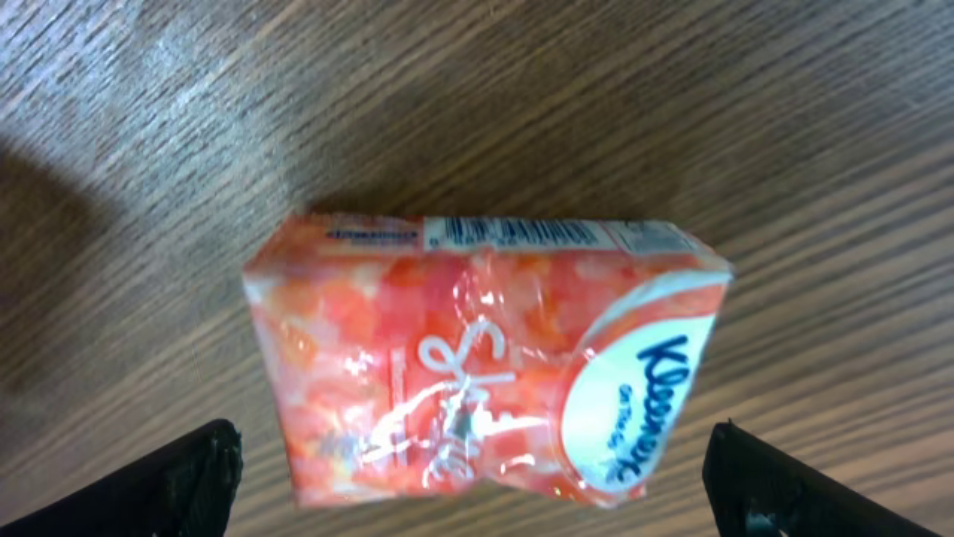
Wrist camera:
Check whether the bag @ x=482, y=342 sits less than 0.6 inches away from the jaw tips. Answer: No.
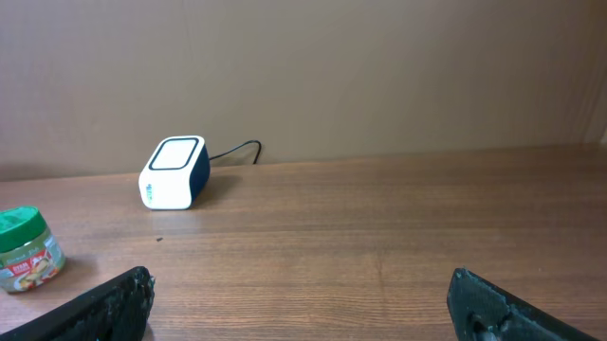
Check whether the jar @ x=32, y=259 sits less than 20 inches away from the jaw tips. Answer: Yes.
